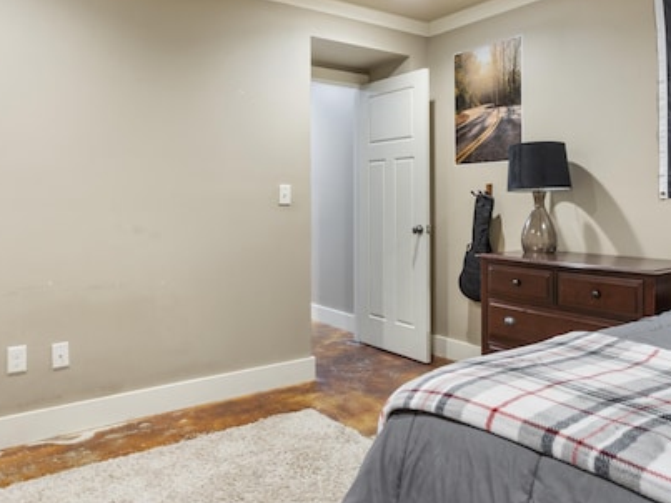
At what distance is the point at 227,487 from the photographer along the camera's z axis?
7.55 ft

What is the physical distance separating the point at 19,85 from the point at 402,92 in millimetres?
2304

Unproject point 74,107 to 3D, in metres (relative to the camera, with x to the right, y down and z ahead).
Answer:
(-1.29, -0.72, 2.93)

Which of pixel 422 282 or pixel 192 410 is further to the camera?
pixel 422 282

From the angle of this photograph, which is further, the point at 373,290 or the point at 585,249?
the point at 373,290

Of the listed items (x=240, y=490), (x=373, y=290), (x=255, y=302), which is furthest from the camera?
(x=373, y=290)

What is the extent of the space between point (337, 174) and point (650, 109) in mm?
2815

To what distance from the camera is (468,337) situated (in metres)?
3.98

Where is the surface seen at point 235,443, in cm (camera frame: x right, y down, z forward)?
(-45, 88, 271)

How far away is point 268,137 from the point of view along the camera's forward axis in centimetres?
351

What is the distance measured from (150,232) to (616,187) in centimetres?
252

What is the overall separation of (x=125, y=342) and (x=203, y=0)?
1923 mm

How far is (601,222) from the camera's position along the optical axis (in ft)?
10.1

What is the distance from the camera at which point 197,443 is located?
107 inches

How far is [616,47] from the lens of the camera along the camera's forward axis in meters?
2.96

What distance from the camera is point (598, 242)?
3.12 meters

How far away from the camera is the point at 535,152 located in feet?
9.75

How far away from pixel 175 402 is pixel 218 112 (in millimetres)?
1638

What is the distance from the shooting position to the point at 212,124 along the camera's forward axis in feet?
10.9

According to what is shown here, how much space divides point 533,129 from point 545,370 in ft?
8.40

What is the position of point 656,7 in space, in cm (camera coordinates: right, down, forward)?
(161, -122, 274)

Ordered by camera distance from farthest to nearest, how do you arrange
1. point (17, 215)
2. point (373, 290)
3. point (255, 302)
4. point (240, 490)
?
1. point (373, 290)
2. point (255, 302)
3. point (17, 215)
4. point (240, 490)
